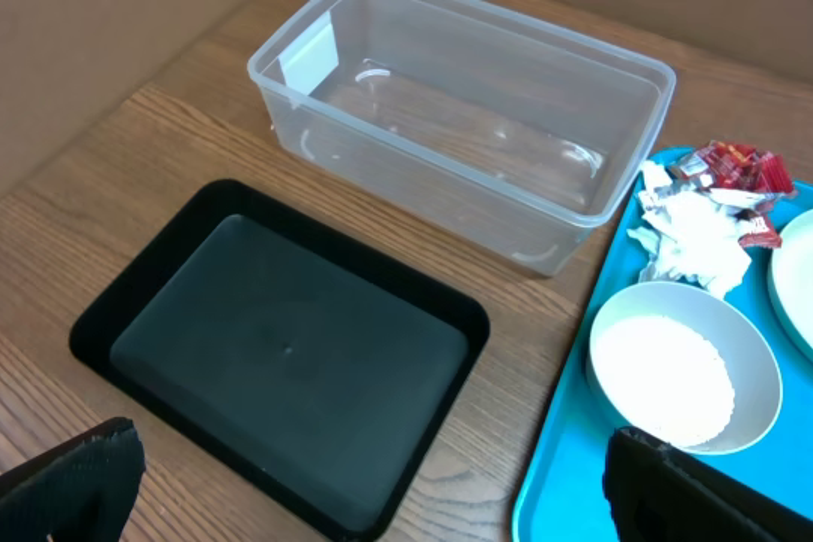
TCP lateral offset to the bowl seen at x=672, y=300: 9 in to the right
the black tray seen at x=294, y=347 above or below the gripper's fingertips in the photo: Above
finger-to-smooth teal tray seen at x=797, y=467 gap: 15 in
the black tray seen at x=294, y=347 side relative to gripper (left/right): Left
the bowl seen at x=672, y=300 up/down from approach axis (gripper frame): 4 in down
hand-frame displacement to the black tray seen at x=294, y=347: 3 in to the left, then 6 in down, then 10 in forward
